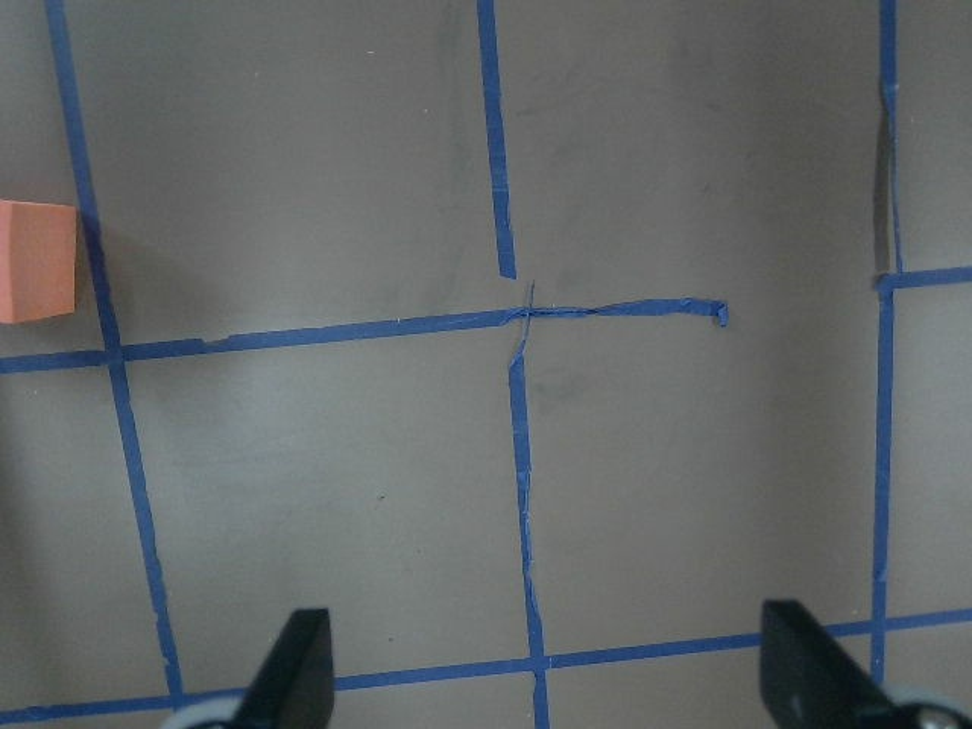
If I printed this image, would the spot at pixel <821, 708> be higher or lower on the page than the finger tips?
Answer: lower
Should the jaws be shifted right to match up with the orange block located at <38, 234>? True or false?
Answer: false
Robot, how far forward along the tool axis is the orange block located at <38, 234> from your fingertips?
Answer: roughly 22.7 centimeters
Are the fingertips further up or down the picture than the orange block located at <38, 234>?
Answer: down
